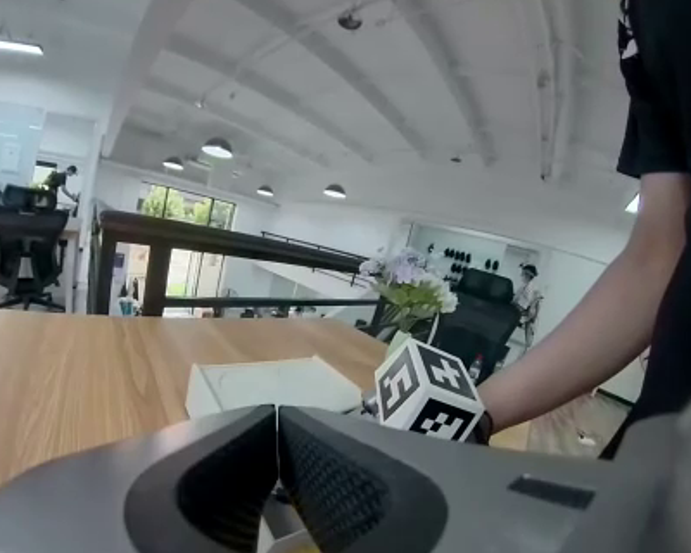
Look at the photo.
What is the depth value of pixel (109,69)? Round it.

Roughly 227 centimetres from the viewpoint.

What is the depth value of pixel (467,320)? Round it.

Roughly 177 centimetres from the viewpoint.

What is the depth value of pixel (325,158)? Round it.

Roughly 631 centimetres from the viewpoint.

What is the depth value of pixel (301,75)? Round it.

Roughly 359 centimetres from the viewpoint.

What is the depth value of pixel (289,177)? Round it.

Roughly 658 centimetres from the viewpoint.

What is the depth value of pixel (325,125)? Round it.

Roughly 498 centimetres from the viewpoint.

